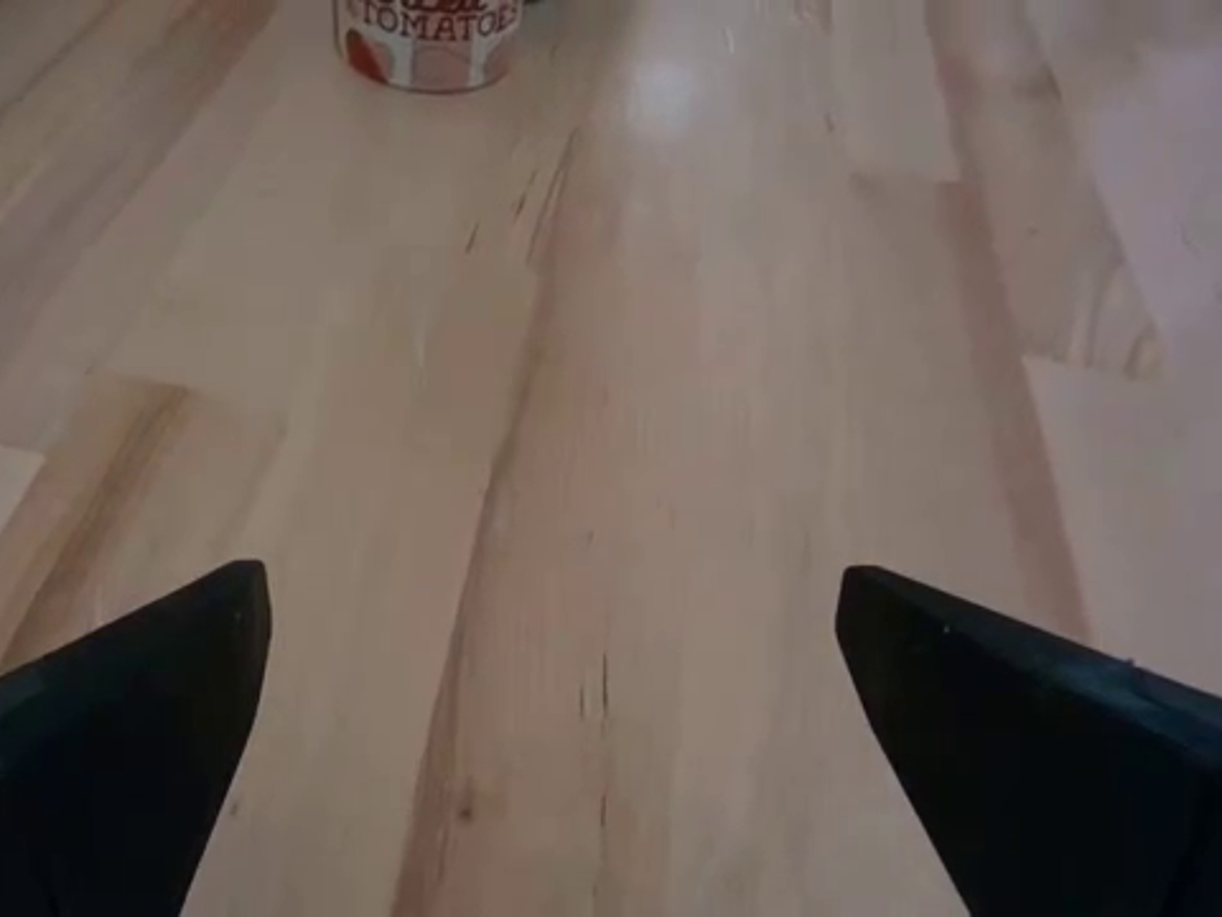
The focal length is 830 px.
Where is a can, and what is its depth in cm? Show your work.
Pixel: (431, 47)
Opposite edges: (339, 45), (512, 45)
Size in pixels = 512 - 339 = 173 px
Physical size ≈ 5.7 cm
Depth = focal length * physical size / size in pixels = 830 * 5.7 / 173 = 27.3 cm
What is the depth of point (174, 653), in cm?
7.8
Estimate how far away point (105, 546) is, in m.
0.168
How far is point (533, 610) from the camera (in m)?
0.172
